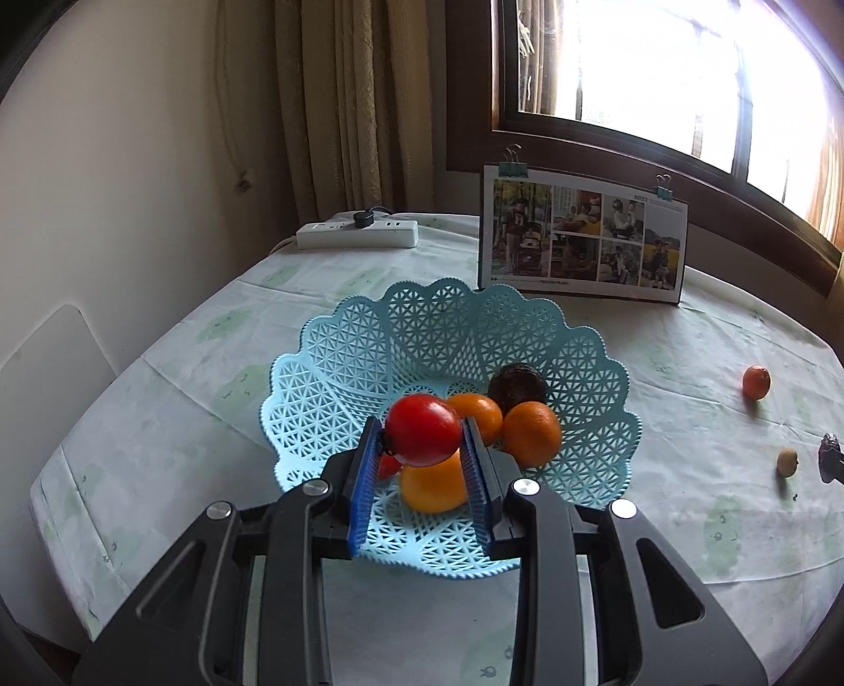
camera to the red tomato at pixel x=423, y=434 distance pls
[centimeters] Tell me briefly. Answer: Roughly 10.4 cm from the viewpoint.
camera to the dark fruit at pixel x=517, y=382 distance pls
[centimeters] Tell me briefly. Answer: Roughly 20.5 cm from the viewpoint.
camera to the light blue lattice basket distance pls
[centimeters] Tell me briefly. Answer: Roughly 26.0 cm from the viewpoint.
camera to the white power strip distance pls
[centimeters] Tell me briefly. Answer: Roughly 44.4 cm from the viewpoint.
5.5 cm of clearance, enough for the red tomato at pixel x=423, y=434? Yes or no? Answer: yes
